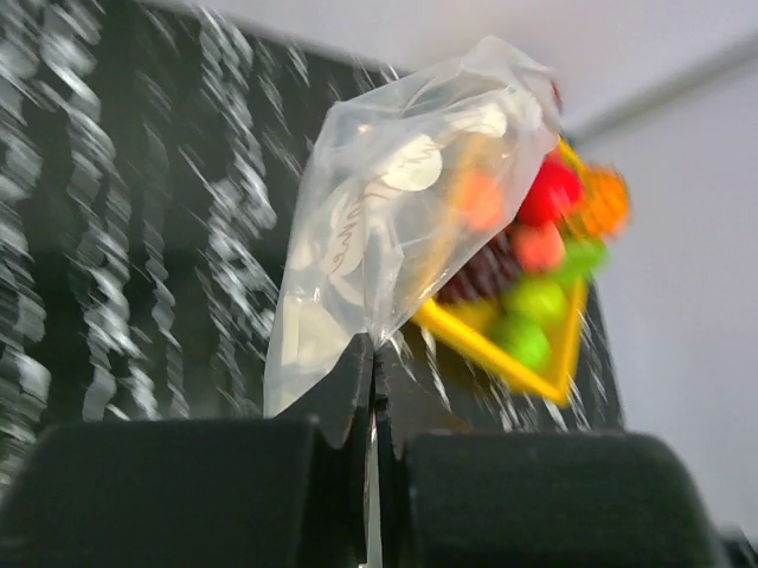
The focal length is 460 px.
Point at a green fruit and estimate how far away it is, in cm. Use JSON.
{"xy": [538, 298], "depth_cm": 56.2}
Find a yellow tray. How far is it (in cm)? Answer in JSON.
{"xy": [456, 324], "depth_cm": 47.9}
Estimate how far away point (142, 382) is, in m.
0.358
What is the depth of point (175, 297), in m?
0.385
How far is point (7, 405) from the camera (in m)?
0.309
